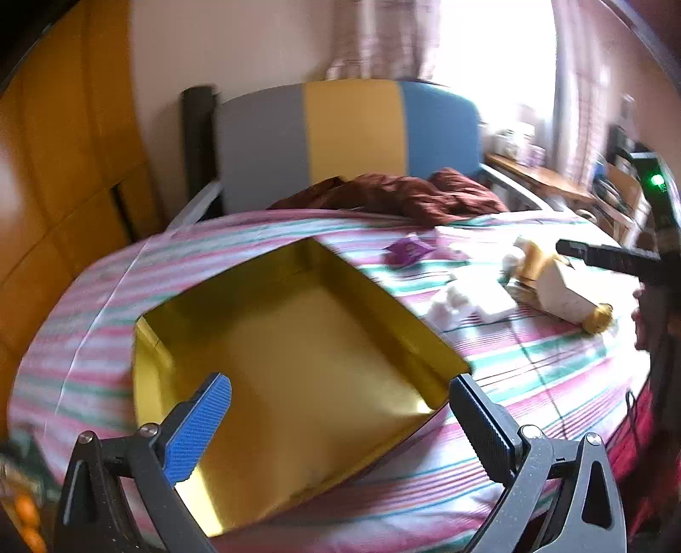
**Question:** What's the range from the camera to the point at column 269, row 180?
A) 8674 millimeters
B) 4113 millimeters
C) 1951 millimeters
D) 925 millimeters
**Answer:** D) 925 millimeters

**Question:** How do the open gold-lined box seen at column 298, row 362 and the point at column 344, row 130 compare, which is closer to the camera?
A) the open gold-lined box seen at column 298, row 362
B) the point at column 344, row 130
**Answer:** A) the open gold-lined box seen at column 298, row 362

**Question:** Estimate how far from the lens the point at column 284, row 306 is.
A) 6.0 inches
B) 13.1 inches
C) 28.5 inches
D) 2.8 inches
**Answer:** B) 13.1 inches

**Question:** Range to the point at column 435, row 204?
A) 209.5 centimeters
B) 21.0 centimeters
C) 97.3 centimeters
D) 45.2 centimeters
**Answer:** D) 45.2 centimeters

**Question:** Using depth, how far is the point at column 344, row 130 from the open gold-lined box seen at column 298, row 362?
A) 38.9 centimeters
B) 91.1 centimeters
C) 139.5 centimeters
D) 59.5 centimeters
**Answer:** B) 91.1 centimeters

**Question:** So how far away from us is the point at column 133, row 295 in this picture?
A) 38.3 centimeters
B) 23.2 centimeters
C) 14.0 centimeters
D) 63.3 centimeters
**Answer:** A) 38.3 centimeters

